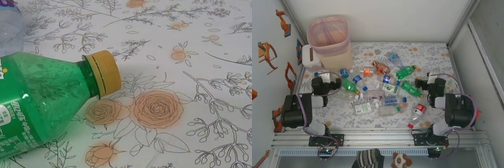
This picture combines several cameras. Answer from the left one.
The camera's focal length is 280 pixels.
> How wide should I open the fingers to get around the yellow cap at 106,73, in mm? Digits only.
16
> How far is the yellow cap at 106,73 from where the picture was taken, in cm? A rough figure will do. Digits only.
19
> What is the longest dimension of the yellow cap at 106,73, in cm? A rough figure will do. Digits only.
3
